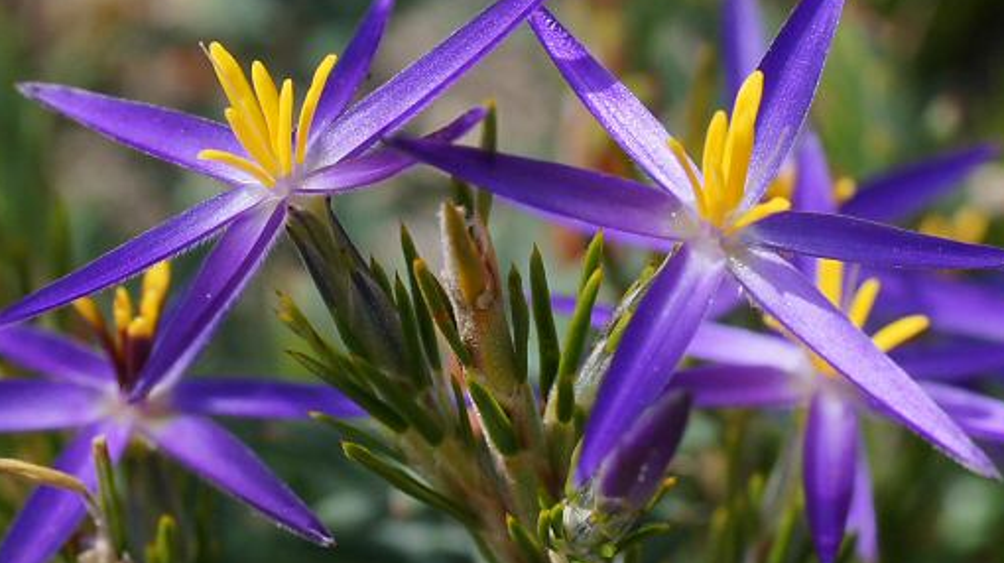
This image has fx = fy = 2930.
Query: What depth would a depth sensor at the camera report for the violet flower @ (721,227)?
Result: 0.14 m
